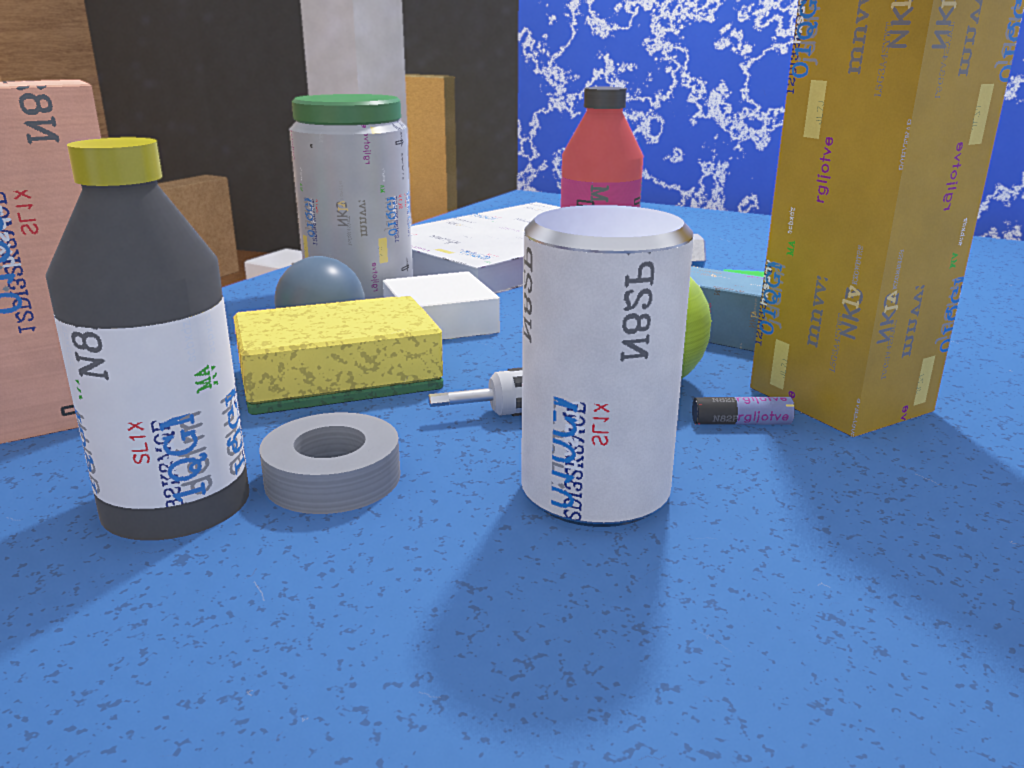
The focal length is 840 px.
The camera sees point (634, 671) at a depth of 27.1 cm.
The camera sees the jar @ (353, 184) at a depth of 56.8 cm.
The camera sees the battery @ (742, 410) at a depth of 43.0 cm.
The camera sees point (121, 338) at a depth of 30.4 cm.
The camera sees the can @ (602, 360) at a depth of 31.5 cm.
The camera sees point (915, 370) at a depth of 43.1 cm.
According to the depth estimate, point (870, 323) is 40.2 cm from the camera.
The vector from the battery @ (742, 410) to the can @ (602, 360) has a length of 14.5 cm.
